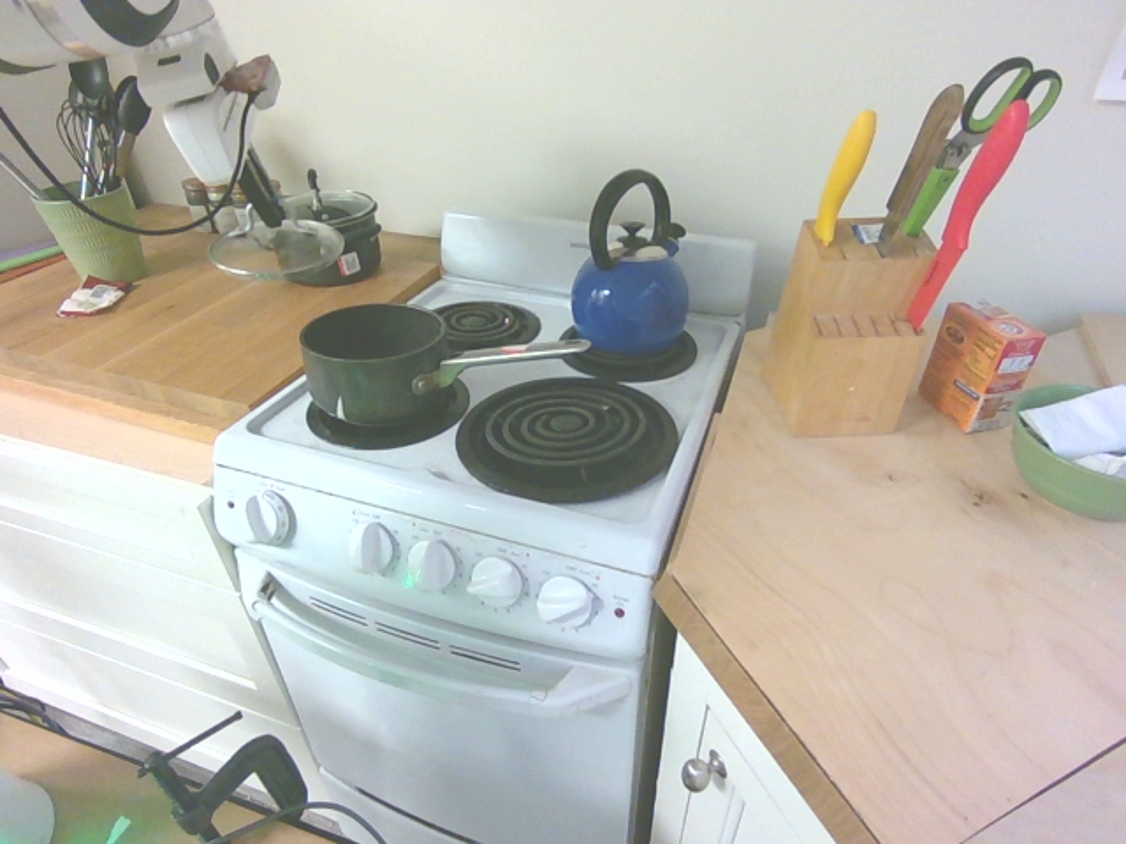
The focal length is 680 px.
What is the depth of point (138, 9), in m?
0.56
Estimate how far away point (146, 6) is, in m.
0.57
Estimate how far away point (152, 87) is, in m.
0.63
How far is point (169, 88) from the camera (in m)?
0.63
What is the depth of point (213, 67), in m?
0.66
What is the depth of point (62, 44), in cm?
56.6
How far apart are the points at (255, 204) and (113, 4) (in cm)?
26.3
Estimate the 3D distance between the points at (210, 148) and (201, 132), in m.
0.01
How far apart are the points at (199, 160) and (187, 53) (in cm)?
9.6
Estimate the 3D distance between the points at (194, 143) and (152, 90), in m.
0.05
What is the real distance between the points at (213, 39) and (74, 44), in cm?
13.3
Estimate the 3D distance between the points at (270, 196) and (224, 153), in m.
0.13
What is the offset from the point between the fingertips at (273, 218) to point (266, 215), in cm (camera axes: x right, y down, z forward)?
-0.3, 0.0, -1.4
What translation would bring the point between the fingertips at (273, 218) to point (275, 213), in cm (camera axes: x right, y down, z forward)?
0.8, -0.2, -1.3
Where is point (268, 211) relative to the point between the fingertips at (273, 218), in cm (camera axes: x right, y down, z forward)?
0.1, -0.3, -1.7
